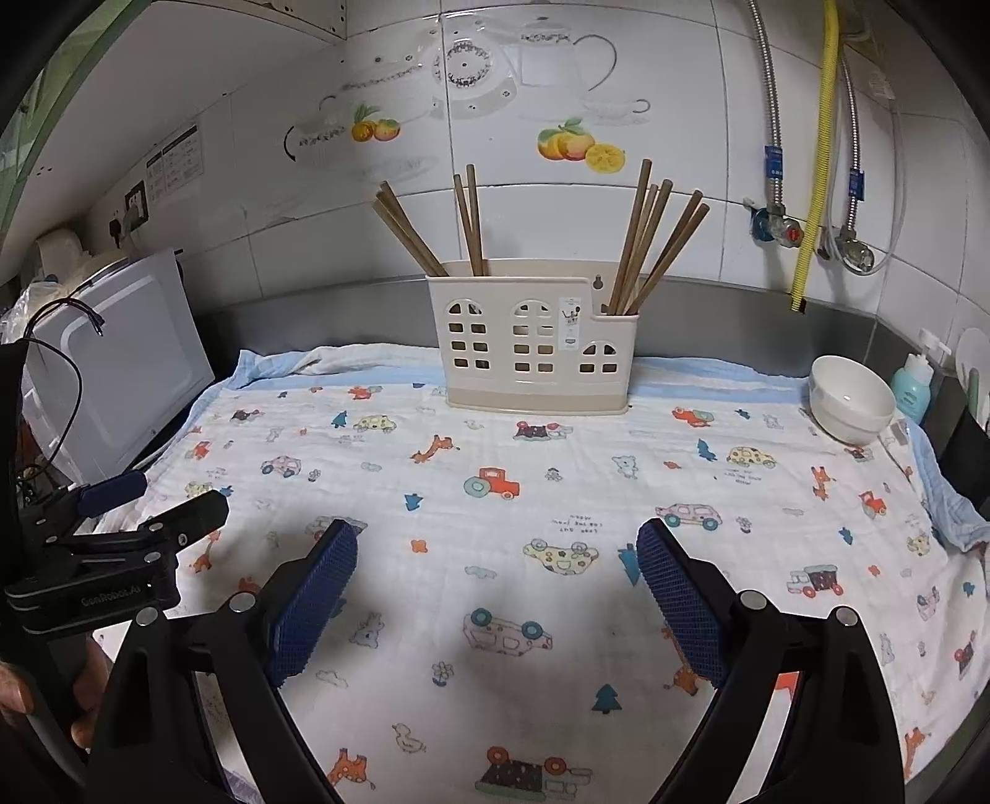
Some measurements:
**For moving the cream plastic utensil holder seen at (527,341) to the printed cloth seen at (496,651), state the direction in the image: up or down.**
down

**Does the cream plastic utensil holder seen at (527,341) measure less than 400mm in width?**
yes

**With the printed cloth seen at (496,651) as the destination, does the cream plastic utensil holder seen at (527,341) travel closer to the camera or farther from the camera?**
closer

